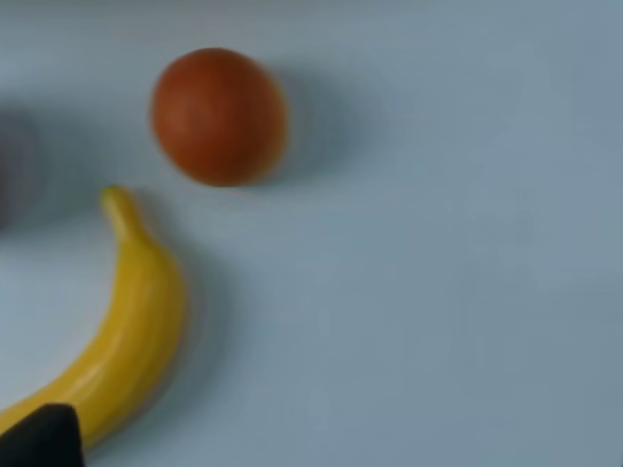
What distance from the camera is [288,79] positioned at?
389 mm

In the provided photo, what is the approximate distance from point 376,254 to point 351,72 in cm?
10.2

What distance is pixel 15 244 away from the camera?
14.91 inches

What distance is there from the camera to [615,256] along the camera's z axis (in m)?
0.383

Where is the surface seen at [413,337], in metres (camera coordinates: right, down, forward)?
(0.055, 0.057, 0.377)

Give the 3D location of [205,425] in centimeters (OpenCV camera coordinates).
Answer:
(-5.6, 10.2, 37.2)

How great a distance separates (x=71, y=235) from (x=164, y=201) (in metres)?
0.052

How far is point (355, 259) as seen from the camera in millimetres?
380

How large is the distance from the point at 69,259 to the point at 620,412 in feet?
1.013

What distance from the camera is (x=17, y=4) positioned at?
15.34 inches

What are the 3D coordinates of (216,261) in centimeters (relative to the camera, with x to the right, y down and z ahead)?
(-5.1, 1.5, 37.9)

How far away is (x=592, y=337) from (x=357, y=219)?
0.144 m

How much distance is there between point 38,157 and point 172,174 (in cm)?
7.2

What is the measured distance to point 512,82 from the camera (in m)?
0.390

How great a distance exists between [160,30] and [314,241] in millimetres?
144

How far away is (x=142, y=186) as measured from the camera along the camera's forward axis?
0.382 meters

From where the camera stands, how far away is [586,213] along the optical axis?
0.384 m

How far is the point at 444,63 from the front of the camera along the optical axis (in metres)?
0.391
